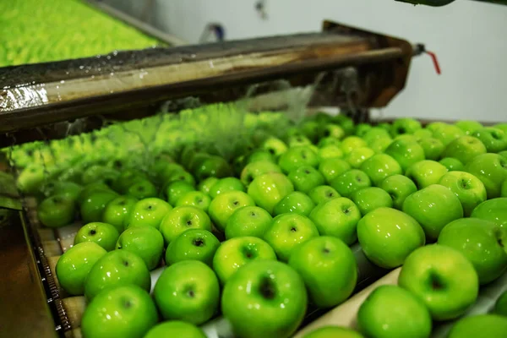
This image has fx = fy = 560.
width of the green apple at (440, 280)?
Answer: 7.3 cm.
